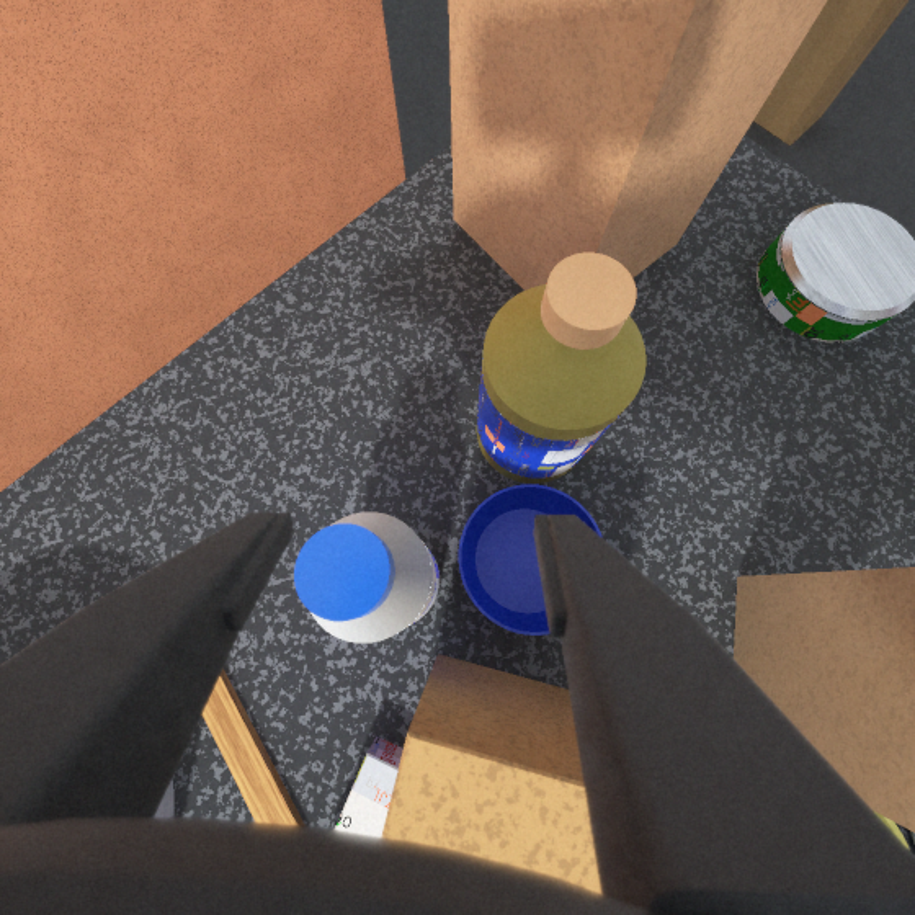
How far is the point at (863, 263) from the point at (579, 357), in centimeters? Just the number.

24.5

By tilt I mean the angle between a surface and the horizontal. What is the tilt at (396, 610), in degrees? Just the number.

65

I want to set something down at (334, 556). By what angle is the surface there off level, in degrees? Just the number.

0

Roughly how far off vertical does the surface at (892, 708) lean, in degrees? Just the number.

0

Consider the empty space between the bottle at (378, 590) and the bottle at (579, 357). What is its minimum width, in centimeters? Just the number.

6.2

